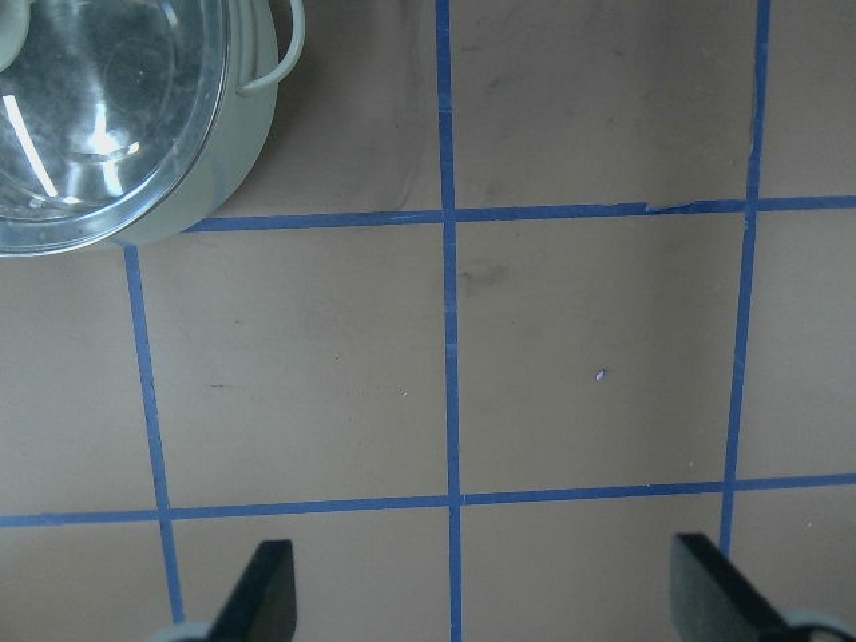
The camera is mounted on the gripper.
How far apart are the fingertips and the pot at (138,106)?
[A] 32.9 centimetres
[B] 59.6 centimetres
A
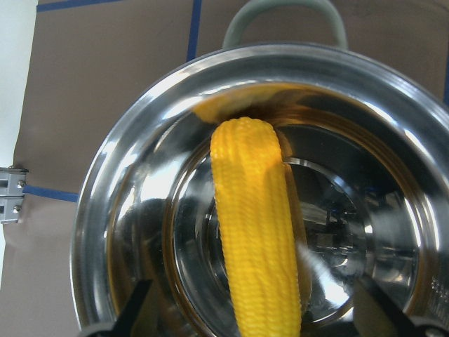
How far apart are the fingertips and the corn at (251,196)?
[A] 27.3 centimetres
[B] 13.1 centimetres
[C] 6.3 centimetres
C
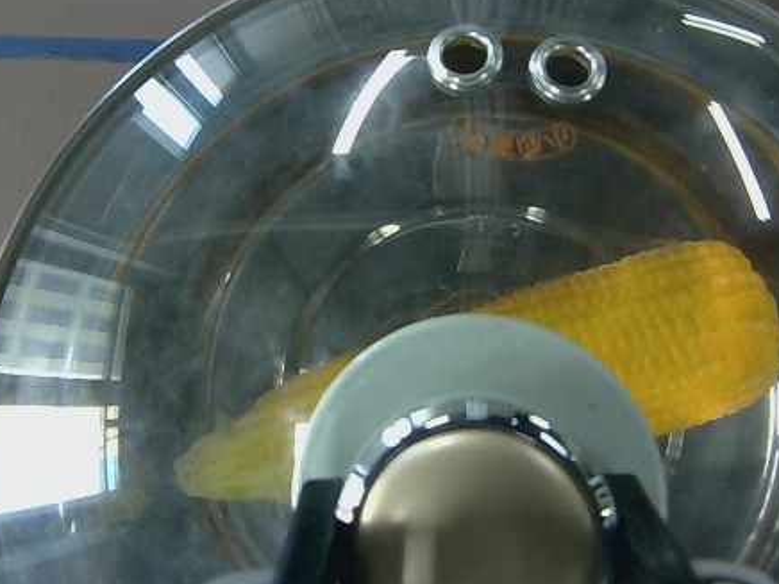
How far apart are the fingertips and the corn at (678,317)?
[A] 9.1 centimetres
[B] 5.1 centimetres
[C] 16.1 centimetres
A
